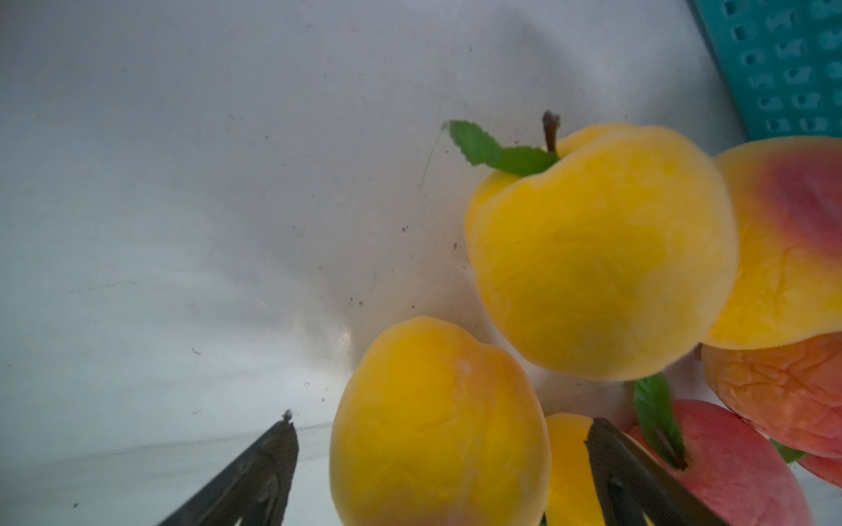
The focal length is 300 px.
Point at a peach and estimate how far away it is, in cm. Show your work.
Pixel: (761, 307)
Opposite edges: (772, 139), (772, 346)
Size in pixels = 346 - 139 = 207 px
True size ≈ 6.8 cm
Distance = focal length × true size / size in pixels = 300 × 6.8 / 207 = 9.9 cm
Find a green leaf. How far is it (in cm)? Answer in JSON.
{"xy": [659, 406], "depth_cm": 16.0}
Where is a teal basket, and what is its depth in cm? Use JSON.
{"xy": [773, 40], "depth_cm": 11.1}
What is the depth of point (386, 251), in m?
0.126
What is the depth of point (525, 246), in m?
0.074
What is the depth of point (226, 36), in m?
0.098
